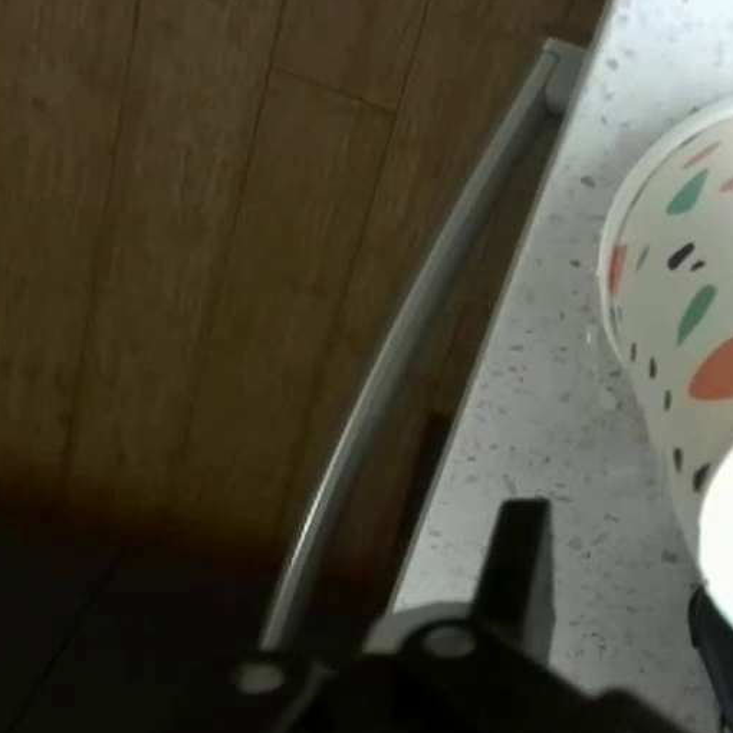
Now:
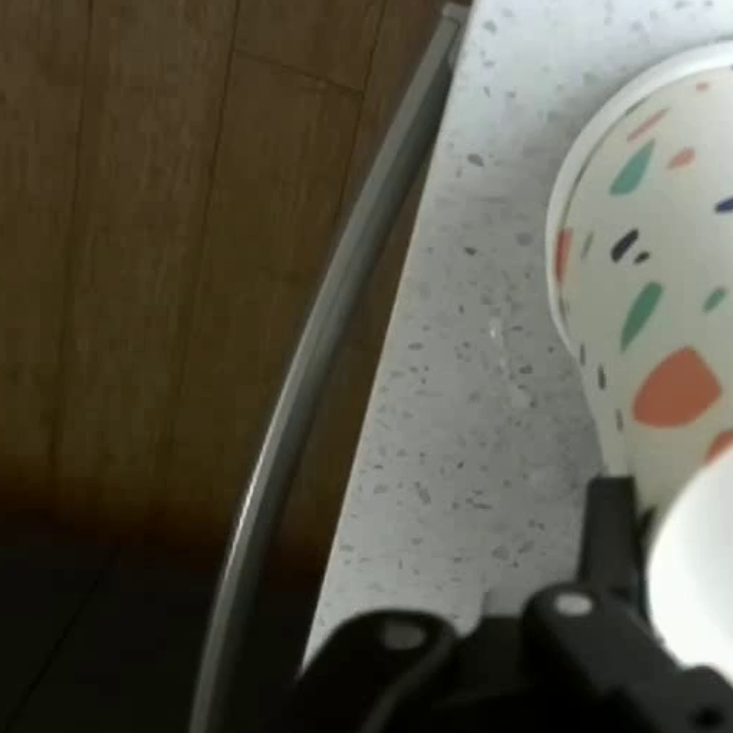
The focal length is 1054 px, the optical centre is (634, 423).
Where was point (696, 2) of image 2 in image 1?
out of view
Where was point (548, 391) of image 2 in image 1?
[633, 394]
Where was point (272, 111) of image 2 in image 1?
[305, 127]
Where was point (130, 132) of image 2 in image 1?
[165, 142]
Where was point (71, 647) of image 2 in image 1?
[79, 645]
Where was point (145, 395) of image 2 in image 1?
[163, 399]
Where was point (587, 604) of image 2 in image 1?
on the gripper
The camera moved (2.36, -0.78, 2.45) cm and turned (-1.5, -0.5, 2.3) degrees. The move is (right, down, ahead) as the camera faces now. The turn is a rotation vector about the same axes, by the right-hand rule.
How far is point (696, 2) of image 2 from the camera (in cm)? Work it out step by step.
Same point in image 1: out of view, so can't triangulate
Estimated depth ≈ 21.9 cm
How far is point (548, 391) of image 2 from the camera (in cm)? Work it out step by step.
Same point in image 1: (633, 394)
Lens distortion: small
With the camera's turn undone = (633, 394) rotated by (1.5, 0.5, -2.3) degrees = (640, 366)
Shift in x = 640 - 548 = 92 px
Pixels from centre = 640 - 634 = 6 px
Depth = (focal length · move right - pixels from centre · move ahead) / shift = (1054 · 2.36 - 6 · 2.45) / 92 = (2487.44 - 14.7) / 92 = 2472.74 / 92 = 26.9 cm
